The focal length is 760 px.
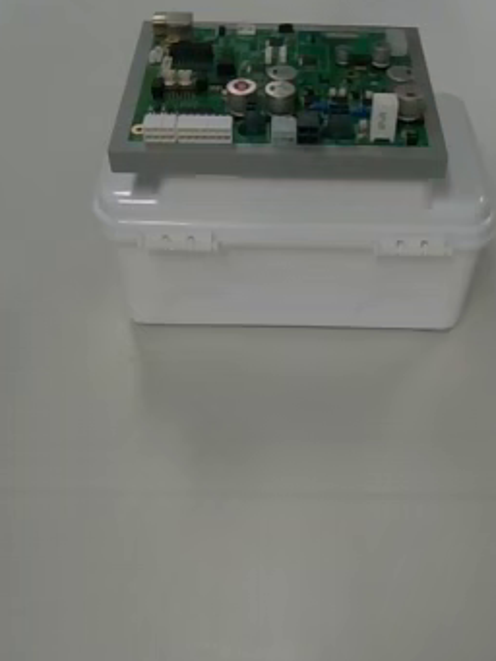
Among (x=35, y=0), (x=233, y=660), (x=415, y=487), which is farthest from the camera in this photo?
(x=35, y=0)

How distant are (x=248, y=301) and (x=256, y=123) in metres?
0.117

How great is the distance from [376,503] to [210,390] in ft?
0.452

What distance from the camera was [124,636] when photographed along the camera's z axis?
1.306 feet

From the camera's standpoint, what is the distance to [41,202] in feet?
2.188

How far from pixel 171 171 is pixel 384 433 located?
20.7cm

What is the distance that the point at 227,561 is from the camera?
1.398ft

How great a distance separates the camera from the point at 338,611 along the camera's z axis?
402 millimetres

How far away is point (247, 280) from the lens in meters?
0.499

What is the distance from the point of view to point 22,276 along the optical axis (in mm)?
603

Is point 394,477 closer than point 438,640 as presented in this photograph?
No

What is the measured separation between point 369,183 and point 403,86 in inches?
2.92

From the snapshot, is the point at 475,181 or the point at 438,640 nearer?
the point at 438,640

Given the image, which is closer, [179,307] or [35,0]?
[179,307]

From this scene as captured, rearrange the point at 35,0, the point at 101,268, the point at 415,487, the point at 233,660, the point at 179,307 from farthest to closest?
the point at 35,0 > the point at 101,268 > the point at 179,307 > the point at 415,487 > the point at 233,660

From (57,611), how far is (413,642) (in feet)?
0.631

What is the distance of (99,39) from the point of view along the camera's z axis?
0.870 m

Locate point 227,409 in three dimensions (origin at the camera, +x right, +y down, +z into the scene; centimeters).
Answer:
(-1.3, 5.3, 50.4)

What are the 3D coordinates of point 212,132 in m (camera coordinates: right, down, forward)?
(-0.020, -0.114, 0.456)

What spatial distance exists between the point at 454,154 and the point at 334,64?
98 millimetres

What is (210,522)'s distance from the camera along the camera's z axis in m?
0.445

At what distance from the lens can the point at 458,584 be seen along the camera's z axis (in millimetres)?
409

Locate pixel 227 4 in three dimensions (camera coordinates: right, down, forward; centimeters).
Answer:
(-2.2, -38.3, 93.3)
